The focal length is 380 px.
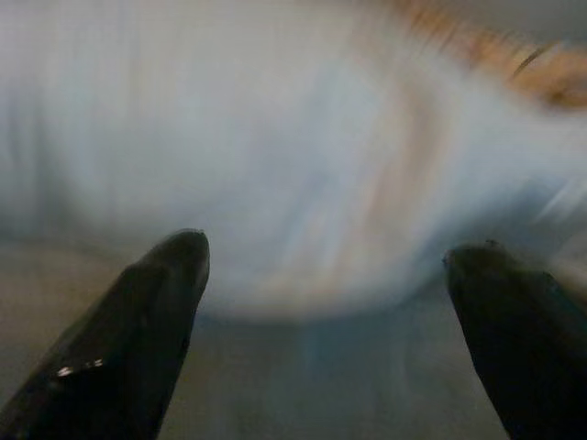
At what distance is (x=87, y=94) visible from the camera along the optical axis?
0.589 ft

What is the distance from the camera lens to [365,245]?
0.647 ft

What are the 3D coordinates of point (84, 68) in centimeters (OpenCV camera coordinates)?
(-10.6, -7.6, 18.6)

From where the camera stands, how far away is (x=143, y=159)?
0.579 feet

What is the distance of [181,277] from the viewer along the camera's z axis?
0.081m

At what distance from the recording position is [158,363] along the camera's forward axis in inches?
2.78

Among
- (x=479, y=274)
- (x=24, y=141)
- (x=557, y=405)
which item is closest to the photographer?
(x=557, y=405)

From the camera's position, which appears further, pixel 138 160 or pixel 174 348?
pixel 138 160

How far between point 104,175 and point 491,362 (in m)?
0.169

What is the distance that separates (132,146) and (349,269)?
123 millimetres

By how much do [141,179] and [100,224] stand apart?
0.096 feet

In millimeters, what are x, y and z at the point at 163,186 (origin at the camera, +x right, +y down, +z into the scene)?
(-63, -16, 177)

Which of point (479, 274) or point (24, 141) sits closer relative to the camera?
point (479, 274)

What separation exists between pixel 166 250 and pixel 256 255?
10.4cm

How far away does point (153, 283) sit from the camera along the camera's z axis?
71 millimetres

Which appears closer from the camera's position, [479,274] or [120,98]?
[479,274]

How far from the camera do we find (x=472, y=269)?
0.087 meters

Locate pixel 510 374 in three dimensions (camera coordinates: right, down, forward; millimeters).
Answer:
(42, 30, 73)

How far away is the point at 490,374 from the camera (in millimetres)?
80

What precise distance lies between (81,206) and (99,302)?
0.412 ft

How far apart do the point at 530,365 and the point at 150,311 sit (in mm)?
69

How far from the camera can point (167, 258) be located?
0.266ft

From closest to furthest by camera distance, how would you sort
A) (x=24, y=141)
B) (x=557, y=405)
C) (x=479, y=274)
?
(x=557, y=405) < (x=479, y=274) < (x=24, y=141)
